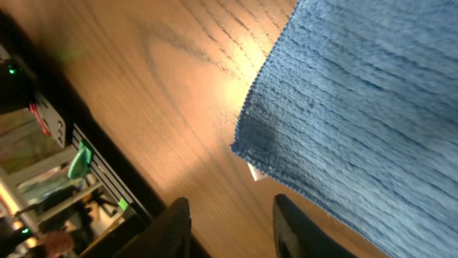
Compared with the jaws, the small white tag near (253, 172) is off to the right.
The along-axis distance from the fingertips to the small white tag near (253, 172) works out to 75 millimetres.
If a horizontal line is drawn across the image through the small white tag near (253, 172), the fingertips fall below it.
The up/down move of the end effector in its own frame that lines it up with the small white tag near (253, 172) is 32 millimetres down.
